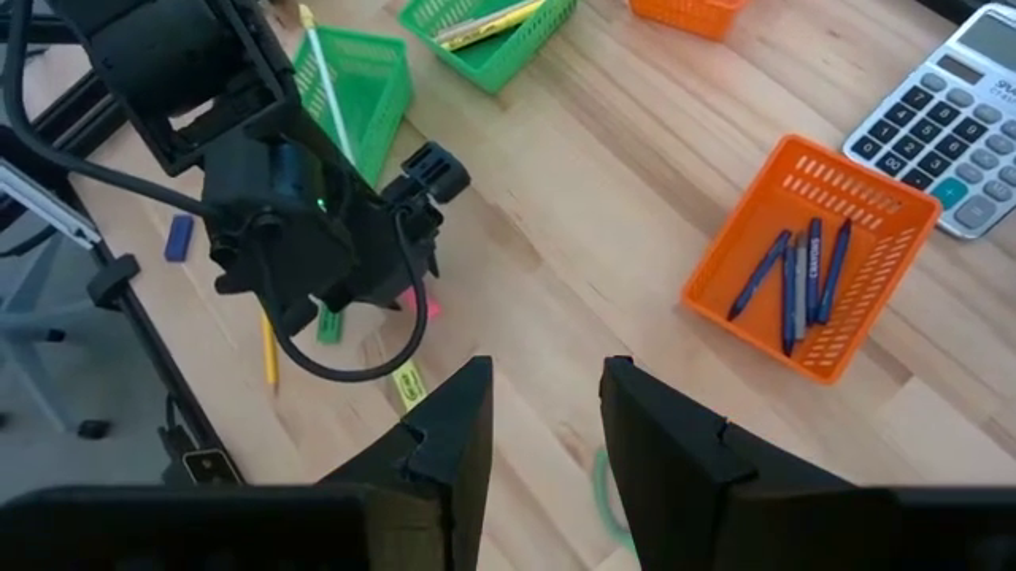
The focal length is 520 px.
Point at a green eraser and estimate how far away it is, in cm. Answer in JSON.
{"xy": [334, 333], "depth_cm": 47.2}
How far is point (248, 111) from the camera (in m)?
0.258
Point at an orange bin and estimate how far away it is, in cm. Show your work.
Pixel: (810, 183)
Edge pixels: (754, 345), (863, 168)
Size in pixels = sqrt((863 - 754)**2 + (345 - 168)**2) = 208 px
Real size ~ 14.9 cm
Depth = focal length * real size / size in pixels = 520 * 14.9 / 208 = 37.2 cm
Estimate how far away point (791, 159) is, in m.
0.394
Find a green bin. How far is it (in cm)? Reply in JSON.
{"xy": [492, 61], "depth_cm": 45.7}
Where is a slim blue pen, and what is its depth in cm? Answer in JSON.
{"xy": [778, 246], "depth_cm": 40.8}
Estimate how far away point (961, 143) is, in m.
0.386
